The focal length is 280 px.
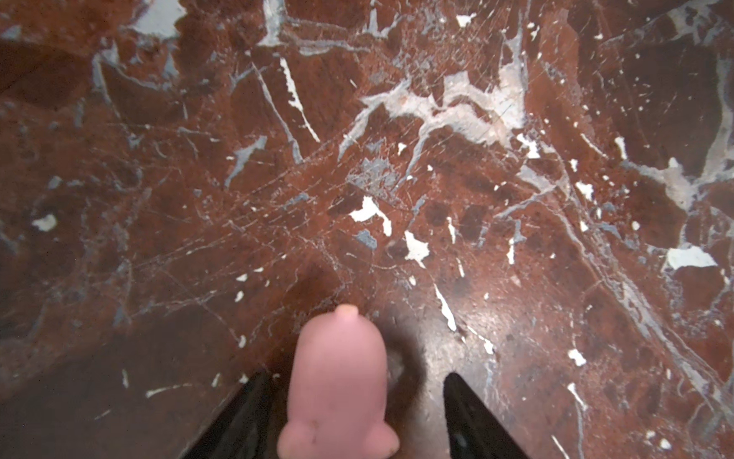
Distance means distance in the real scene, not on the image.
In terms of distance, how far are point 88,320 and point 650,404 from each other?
8.76 inches

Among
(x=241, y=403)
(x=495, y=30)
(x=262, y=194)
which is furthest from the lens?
(x=495, y=30)

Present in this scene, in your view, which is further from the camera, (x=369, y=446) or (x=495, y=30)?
(x=495, y=30)

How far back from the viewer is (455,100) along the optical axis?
4.68 inches

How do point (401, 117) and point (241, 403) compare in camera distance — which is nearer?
point (241, 403)

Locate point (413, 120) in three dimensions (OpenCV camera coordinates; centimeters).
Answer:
(1.9, -4.1, 11.5)

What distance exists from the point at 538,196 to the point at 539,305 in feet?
0.14

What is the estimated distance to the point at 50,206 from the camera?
9.0 cm

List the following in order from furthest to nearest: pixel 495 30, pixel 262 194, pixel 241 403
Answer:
1. pixel 495 30
2. pixel 262 194
3. pixel 241 403

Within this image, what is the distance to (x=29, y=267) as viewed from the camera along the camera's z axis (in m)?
0.09

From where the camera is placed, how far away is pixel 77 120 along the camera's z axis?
3.68 inches

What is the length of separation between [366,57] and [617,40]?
0.12 m

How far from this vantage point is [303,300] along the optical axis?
0.10 meters

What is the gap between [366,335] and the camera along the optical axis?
0.08 meters

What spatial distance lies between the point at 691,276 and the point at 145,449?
0.23 m

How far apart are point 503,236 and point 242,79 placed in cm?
11.8

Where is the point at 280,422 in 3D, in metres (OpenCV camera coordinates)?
(-0.031, 0.064, 0.098)

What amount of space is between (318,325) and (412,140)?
0.07 m

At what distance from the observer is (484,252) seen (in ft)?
0.38

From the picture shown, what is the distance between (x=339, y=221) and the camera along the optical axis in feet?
0.35

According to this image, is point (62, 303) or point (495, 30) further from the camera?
point (495, 30)

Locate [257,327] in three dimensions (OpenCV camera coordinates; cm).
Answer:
(-3.9, 3.3, 9.9)

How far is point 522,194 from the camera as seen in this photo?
0.12 m
